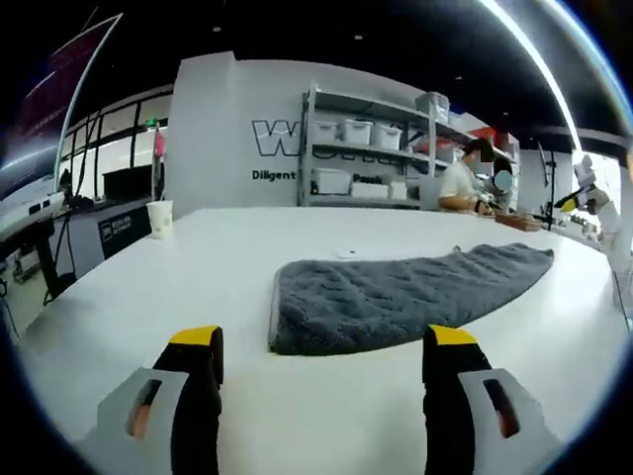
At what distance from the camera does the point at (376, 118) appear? 251.8 cm
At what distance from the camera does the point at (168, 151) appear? 186.5 cm
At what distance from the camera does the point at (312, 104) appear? 174.2 cm
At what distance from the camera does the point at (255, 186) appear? 240.6 cm
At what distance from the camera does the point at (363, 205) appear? 267.0 cm
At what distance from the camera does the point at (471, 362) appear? 6.3 cm
